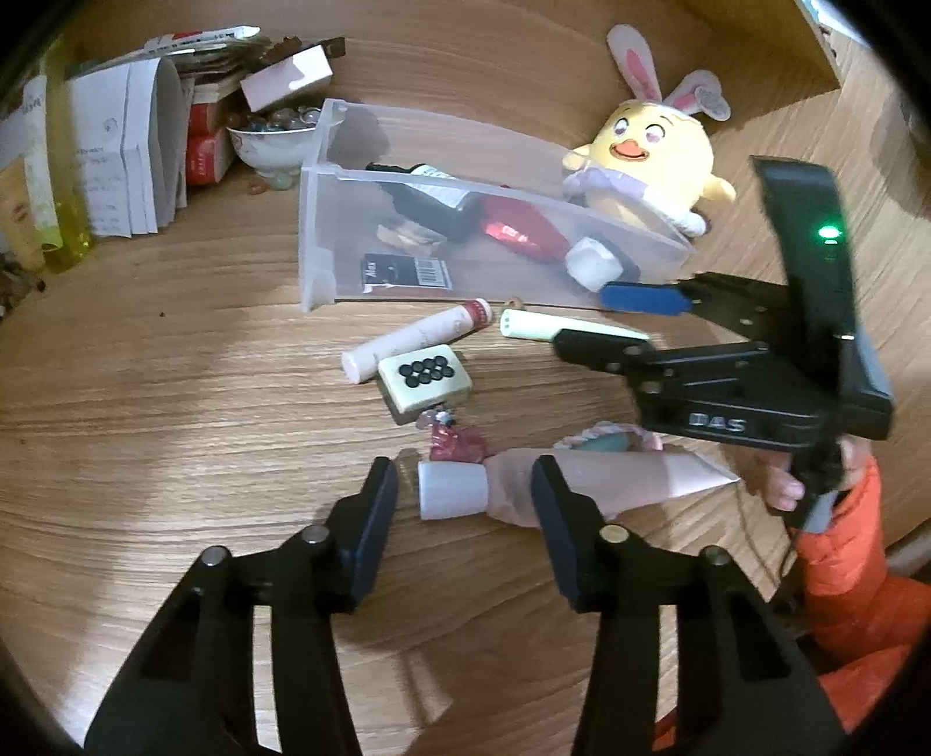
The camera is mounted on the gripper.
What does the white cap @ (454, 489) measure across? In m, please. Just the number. 0.024
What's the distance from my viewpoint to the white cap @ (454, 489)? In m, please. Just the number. 0.116
